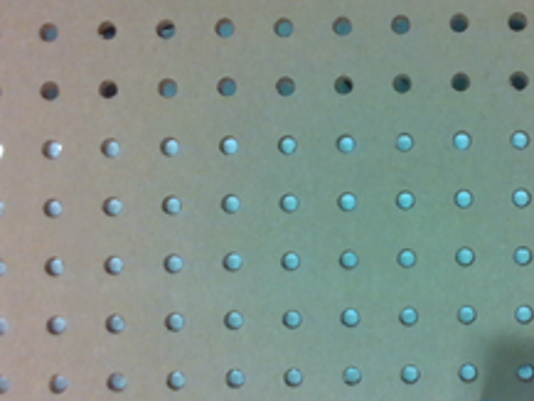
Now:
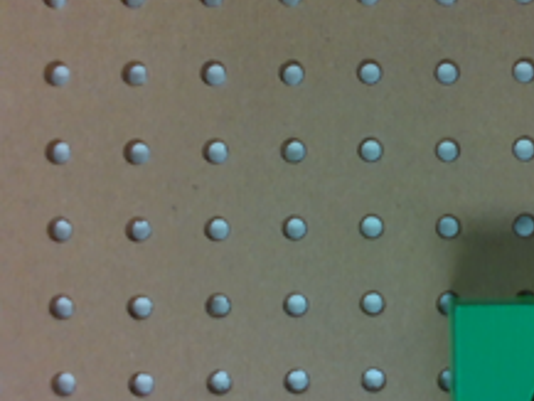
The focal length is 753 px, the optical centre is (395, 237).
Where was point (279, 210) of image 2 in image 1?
out of view
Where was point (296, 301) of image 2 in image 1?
out of view
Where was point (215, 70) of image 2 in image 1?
out of view
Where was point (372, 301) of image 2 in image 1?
out of view
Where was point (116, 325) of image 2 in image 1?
out of view
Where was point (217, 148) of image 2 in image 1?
out of view
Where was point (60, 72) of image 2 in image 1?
out of view
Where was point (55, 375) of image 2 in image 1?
out of view
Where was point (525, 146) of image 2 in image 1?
out of view
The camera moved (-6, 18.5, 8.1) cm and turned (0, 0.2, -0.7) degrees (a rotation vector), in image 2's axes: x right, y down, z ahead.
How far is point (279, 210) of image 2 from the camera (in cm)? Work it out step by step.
Same point in image 1: out of view, so can't triangulate
Depth by eye ~ 24.1 cm
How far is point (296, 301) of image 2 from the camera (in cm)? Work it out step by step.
Same point in image 1: out of view, so can't triangulate
Depth by eye ~ 24.3 cm
